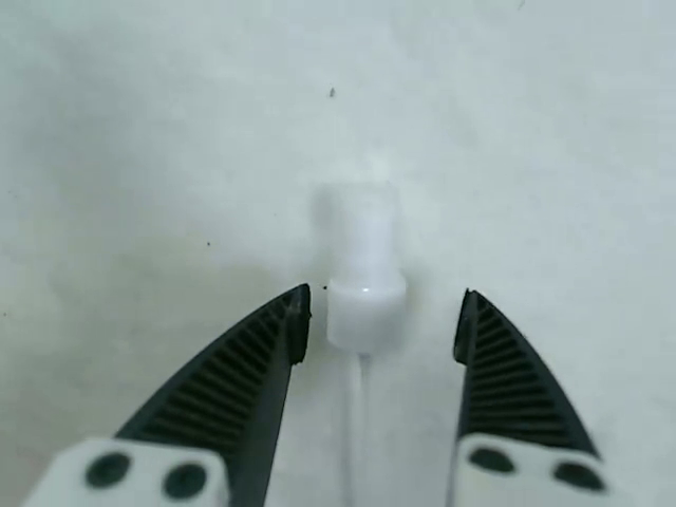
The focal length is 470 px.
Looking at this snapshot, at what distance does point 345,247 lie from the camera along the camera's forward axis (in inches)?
5.43

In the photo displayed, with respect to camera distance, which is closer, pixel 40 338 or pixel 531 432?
pixel 531 432

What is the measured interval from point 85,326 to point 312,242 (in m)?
0.082

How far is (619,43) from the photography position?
0.384 ft

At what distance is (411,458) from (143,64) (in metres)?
0.151

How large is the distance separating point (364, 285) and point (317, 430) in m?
0.063

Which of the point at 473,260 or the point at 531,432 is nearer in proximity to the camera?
the point at 531,432

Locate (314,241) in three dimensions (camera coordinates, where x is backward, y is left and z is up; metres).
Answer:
(-0.141, 0.011, 0.004)

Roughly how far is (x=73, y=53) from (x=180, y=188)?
0.045 meters

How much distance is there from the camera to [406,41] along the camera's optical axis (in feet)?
0.400

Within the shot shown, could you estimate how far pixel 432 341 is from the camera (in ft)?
0.494

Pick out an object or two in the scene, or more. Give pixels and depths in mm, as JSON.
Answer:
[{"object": "table", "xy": [128, 127], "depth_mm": 135}]

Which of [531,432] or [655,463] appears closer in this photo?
[531,432]

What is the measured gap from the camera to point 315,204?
0.137 metres

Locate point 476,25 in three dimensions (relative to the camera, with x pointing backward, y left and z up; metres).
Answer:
(-0.119, -0.031, 0.057)

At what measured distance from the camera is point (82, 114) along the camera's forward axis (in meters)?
0.136

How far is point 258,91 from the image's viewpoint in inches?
5.08

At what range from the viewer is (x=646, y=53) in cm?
11.7
